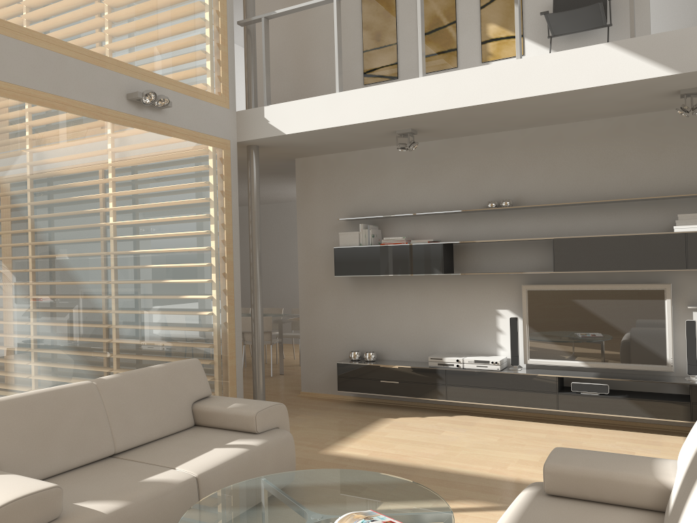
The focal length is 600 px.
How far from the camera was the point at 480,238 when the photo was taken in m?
5.86

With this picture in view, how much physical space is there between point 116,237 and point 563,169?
3887 millimetres

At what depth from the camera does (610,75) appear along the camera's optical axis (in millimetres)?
4289

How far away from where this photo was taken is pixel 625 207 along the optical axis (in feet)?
17.2

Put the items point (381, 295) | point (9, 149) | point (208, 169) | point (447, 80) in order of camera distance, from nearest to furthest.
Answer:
point (9, 149) < point (447, 80) < point (208, 169) < point (381, 295)

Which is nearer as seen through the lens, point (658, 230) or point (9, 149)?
point (9, 149)

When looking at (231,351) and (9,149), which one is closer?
(9,149)

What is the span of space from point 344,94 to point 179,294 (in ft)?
7.41

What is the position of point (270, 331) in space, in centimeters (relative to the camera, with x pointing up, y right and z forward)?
(-95, -105, 813)

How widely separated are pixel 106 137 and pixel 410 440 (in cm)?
339

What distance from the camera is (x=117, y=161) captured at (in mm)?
4635

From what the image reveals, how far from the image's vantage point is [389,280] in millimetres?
6337

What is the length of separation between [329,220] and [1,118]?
11.5 ft

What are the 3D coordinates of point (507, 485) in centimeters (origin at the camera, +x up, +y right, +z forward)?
(-146, 104, 395)

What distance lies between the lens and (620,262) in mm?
5000

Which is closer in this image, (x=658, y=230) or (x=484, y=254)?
(x=658, y=230)

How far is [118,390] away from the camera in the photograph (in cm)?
356

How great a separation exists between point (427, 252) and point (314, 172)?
1.74 m

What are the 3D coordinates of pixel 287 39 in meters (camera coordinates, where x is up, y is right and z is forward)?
(2.55, -0.70, 6.93)

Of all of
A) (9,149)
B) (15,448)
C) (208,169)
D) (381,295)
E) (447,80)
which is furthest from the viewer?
(381,295)

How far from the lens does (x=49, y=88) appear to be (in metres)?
4.14

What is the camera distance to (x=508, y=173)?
5.73m

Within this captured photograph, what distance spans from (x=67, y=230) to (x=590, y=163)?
4.34 m
